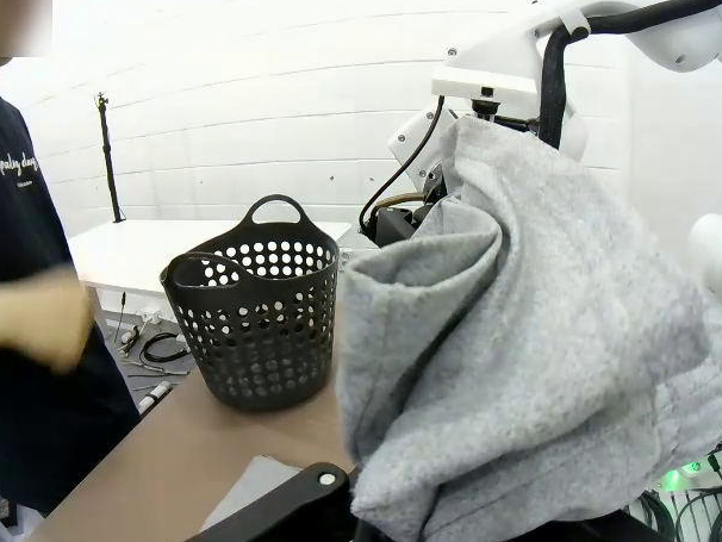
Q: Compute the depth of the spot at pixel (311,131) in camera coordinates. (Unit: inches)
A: ~66.0 in
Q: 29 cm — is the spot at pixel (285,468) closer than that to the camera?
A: No
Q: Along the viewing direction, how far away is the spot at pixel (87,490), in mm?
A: ~406 mm
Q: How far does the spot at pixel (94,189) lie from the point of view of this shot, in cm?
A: ~213.1 cm
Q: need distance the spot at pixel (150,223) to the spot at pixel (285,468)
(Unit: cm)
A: ~139.6 cm
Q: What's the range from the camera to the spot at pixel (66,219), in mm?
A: ~2304 mm
